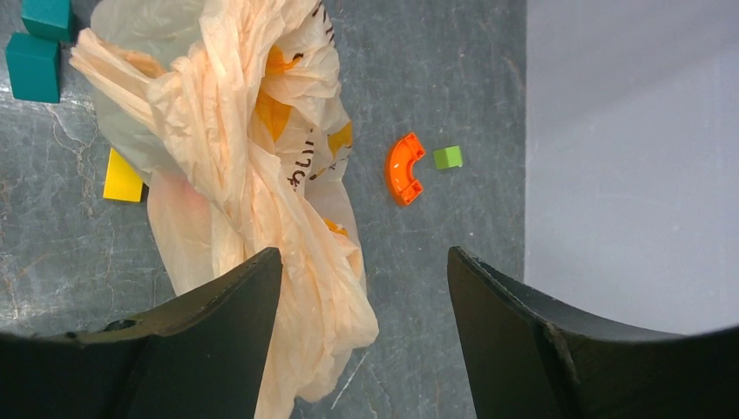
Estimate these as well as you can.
Seen from the camera, of the surface at x=251, y=97 and the surface at x=515, y=176 the further one is the surface at x=515, y=176.
Going straight from the surface at x=513, y=285 to the surface at x=503, y=173 covers 20 inches.
Of the surface at x=206, y=60 and the surface at x=23, y=309, the one sitting further away is the surface at x=23, y=309.
From the viewpoint of this photo, the surface at x=503, y=173 is 22 inches away.
Measured from the camera, the closer of the surface at x=513, y=285 and the surface at x=540, y=235 is the surface at x=513, y=285.
Taking depth into account, the surface at x=206, y=60 and the surface at x=540, y=235 are 22 inches apart.
